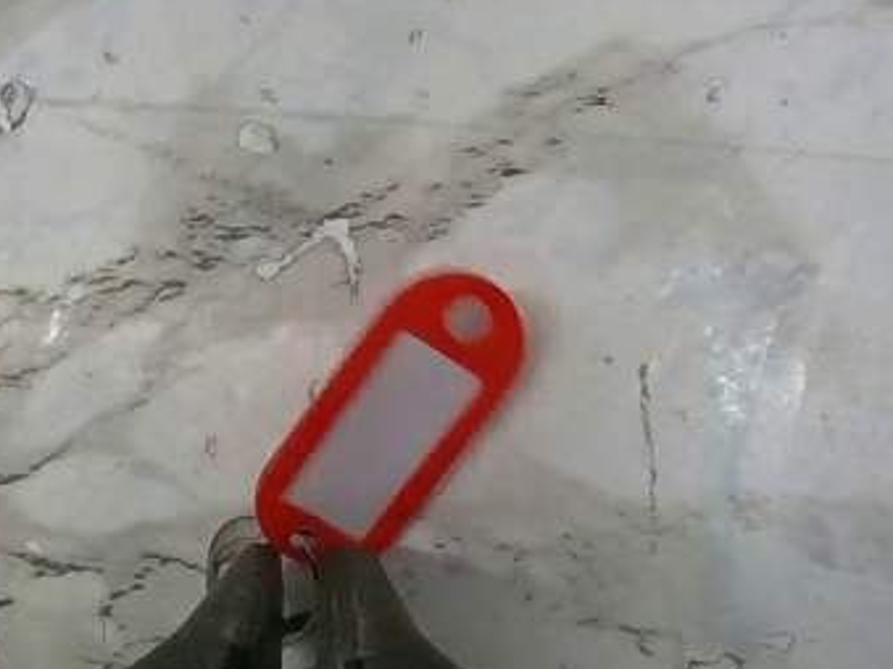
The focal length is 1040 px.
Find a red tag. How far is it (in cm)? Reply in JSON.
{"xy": [430, 372], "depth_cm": 15.1}
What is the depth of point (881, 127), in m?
0.138
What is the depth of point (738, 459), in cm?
14.2
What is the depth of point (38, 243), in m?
0.164
